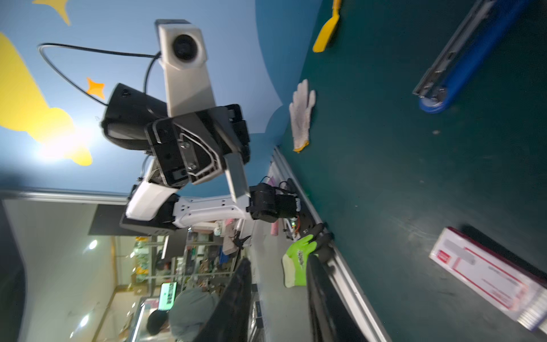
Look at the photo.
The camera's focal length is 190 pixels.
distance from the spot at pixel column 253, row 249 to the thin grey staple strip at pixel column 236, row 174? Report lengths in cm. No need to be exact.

90 cm.

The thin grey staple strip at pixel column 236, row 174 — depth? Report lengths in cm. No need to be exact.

14 cm.

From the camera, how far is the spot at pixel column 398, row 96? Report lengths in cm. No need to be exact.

31 cm.

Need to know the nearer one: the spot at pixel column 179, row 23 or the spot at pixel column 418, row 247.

The spot at pixel column 179, row 23.

